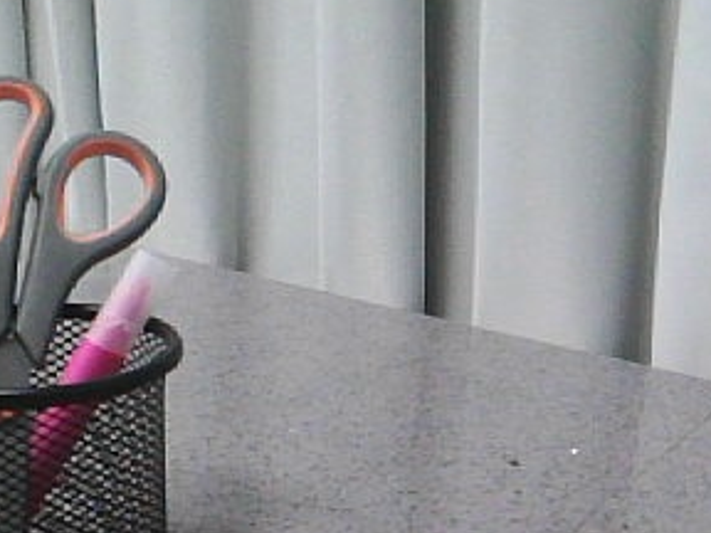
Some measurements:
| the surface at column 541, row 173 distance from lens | 69.9 centimeters |
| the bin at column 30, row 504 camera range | 37.4 centimeters |
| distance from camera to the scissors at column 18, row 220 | 42.7 centimeters |
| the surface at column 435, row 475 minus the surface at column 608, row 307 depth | -17.2 centimeters |
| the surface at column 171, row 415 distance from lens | 59.2 centimeters |
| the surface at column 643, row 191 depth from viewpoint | 69.6 centimeters |
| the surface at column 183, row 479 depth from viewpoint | 52.1 centimeters |
